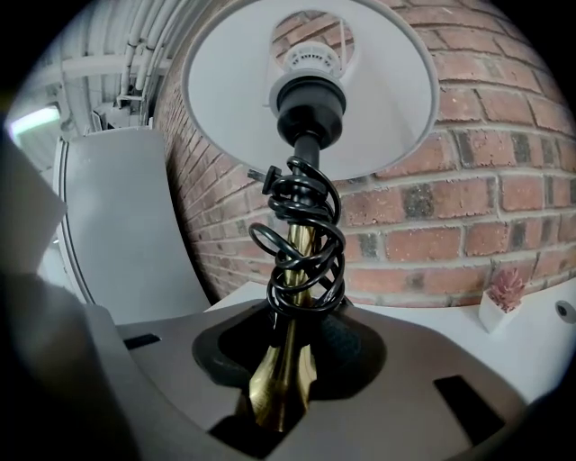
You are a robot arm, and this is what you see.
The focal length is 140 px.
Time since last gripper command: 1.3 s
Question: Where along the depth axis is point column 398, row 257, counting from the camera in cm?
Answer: 16.4

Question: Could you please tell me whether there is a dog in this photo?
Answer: No, there is no dog in this photo.

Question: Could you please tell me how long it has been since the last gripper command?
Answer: 1.3 s

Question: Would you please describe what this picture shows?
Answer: A lamp with a pale shade and a black cord coiled around its gold stem stands in front of a brick wall, with a small potted plant on a white surface to the right.

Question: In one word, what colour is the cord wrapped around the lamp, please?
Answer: Black

